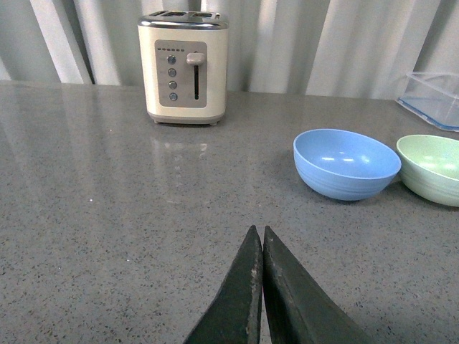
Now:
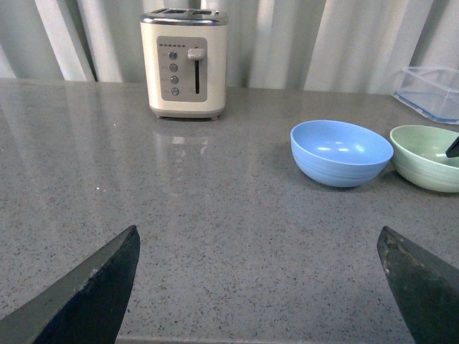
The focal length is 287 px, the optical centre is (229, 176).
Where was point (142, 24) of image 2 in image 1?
[140, 27]
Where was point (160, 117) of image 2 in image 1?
[158, 123]
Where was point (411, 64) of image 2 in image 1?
[415, 69]
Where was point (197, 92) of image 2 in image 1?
[196, 98]
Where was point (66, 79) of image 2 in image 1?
[62, 81]
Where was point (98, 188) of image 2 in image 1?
[91, 200]
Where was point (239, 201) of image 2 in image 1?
[239, 215]
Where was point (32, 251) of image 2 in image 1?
[18, 271]
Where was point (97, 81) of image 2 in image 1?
[94, 84]
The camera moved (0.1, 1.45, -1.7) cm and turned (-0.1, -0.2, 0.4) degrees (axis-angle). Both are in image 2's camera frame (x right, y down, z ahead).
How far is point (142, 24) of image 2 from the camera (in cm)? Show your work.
In image 1: (140, 27)
Lens distortion: small
With the camera's turn undone = (140, 27) rotated by (0.1, 0.2, -0.4) degrees = (140, 27)
Shift in y = 27 - 24 = 3 px, too small to triangulate
Depth by eye: about 47.7 cm
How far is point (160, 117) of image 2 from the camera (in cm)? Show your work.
In image 1: (158, 123)
Lens distortion: small
With the camera's turn undone = (158, 123) rotated by (0.1, 0.2, -0.4) degrees = (159, 123)
Shift in y = 123 - 117 = 6 px, too small to triangulate
Depth by eye: about 57.6 cm
